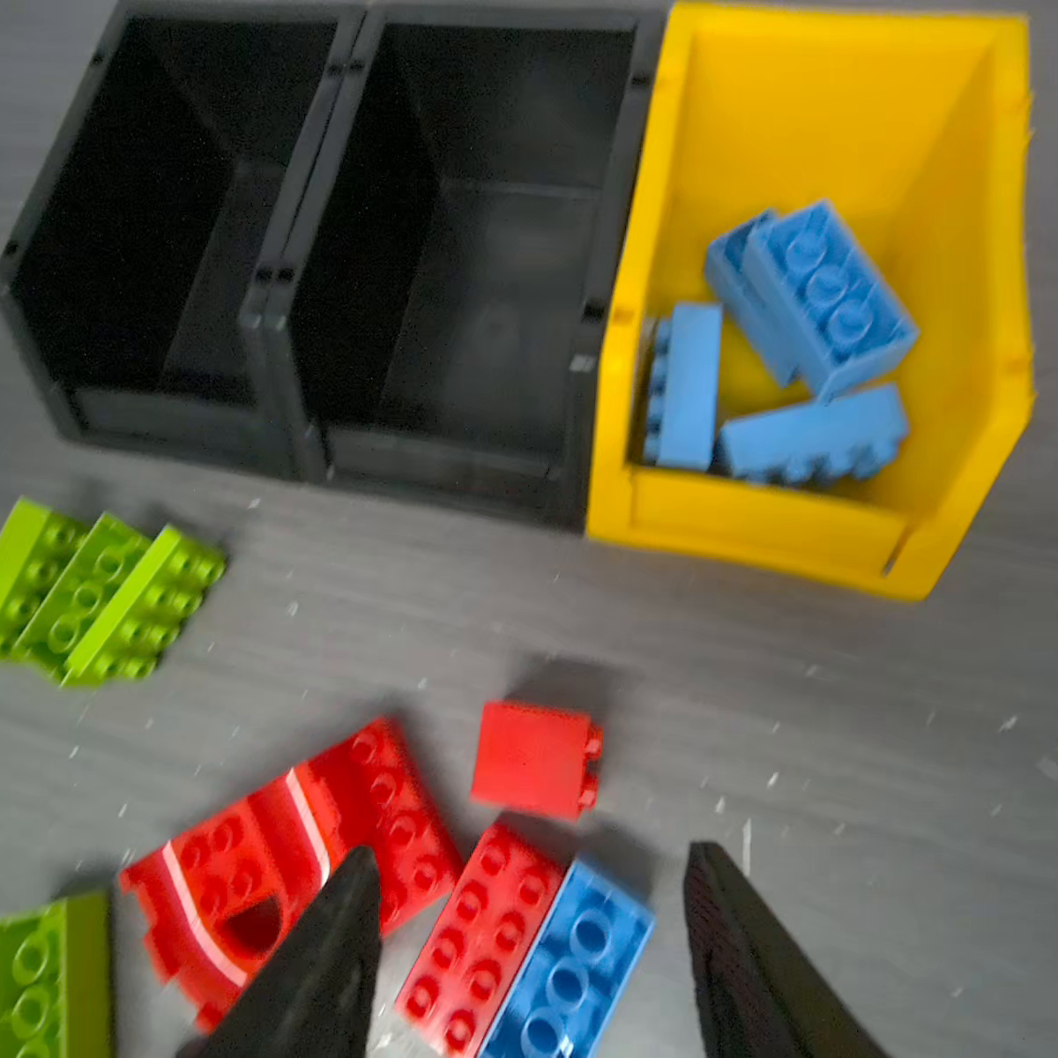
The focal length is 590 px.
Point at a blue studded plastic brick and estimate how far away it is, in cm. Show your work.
Location: (561, 1001)
Edges: (528, 956), (617, 1000)
Size in pixels = √((617 - 528)² + (1000 - 956)²) = 99 px
True size ≈ 3.2 cm
Distance from the camera = focal length × true size / size in pixels = 590 × 3.2 / 99 = 19.1 cm
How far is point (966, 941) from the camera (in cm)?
20.0
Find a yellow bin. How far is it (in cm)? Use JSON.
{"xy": [867, 112], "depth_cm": 22.9}
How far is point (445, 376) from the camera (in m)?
0.279
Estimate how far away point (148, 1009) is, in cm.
23.4
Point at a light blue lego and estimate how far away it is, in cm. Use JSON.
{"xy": [743, 302], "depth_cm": 24.6}
